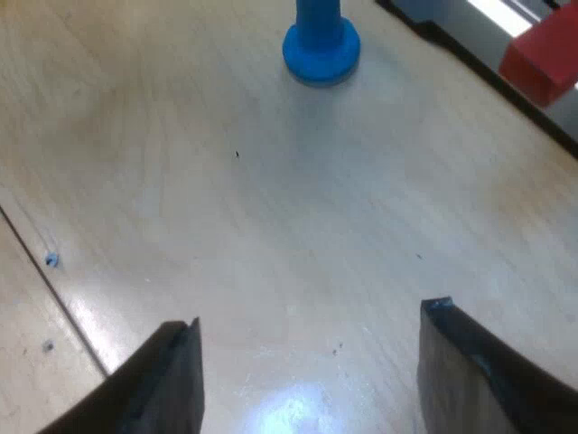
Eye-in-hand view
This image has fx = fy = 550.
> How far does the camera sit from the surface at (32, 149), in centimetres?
I'd say 36.6 cm.
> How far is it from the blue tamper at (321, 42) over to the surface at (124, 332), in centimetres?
20.9 cm or so.
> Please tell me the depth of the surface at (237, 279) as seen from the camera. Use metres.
That's 0.322 m.
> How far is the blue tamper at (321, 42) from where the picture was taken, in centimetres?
Close to 34.2 cm.
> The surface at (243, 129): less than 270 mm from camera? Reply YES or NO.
NO.
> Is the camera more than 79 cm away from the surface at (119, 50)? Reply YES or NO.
NO.
